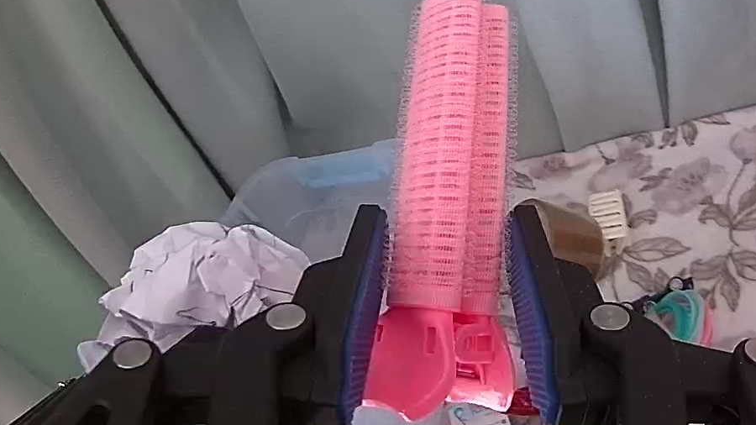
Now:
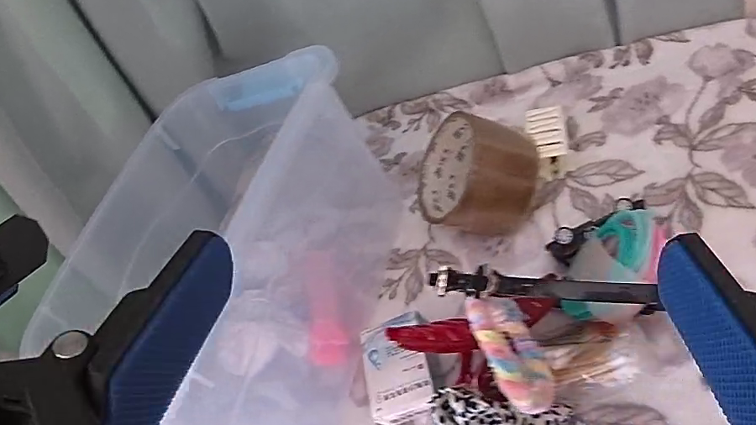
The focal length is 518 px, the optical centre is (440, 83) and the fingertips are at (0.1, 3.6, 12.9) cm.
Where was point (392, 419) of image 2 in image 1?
out of view
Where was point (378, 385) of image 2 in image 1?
out of view
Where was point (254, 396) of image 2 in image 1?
out of view
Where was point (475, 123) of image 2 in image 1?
[549, 211]
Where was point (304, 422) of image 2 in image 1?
out of view
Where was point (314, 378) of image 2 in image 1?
out of view
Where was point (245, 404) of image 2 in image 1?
out of view
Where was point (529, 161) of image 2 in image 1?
[594, 242]
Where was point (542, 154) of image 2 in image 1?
[605, 236]
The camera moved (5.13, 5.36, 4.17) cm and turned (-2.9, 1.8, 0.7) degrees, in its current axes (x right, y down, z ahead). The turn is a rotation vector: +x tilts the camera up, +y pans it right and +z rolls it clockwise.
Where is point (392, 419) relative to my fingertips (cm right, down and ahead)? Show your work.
In image 1: out of view, so can't triangulate
Depth by eye ~ 27.6 cm
Right of the camera ~ -3.0 cm
Down from the camera ~ 21.3 cm
From the fingertips = (right, down, depth) - fingertips = (-3.0, 21.3, 27.6) - (0.1, 3.6, 12.9) = (-3.1, 17.7, 14.7) cm
Would the fingertips close on that exact spot? no
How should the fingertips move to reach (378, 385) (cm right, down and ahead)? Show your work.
In image 1: out of view, so can't triangulate
Depth by eye ~ 29.1 cm
Right of the camera ~ -4.0 cm
Down from the camera ~ 19.5 cm
From the fingertips = (right, down, depth) - fingertips = (-4.0, 19.5, 29.1) - (0.1, 3.6, 12.9) = (-4.1, 15.9, 16.2) cm
Would the fingertips close on that exact spot? no
